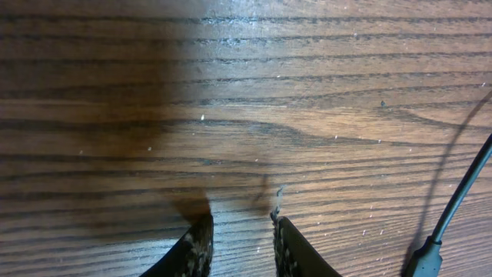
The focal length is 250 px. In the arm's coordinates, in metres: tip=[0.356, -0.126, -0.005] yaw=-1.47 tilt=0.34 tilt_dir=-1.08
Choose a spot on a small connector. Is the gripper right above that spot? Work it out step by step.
Small connector: at (426, 261)
Going straight down, the gripper lands at: (239, 218)
Offset right in the picture ≈ 0.113 m
Offset up in the picture ≈ -0.051 m
Picture right, in the arm's axes = (cos(yaw), sin(yaw)) = (cos(-1.47), sin(-1.47)) = (0.101, -0.995)
Picture up, in the arm's axes = (-sin(yaw), cos(yaw)) = (0.995, 0.101)
Move = offset right · picture right + offset up · picture up = 0.113 · (0.101, -0.995) + (-0.051) · (0.995, 0.101) = (-0.039, -0.118) m
Target = tip + move = (0.356, -0.126) + (-0.039, -0.118) = (0.317, -0.244) m
Distance to move = √((-0.039)² + (-0.118)²) = 0.124 m
Lined up (within 0.02 m)? 0.124 ≥ 0.02, so no
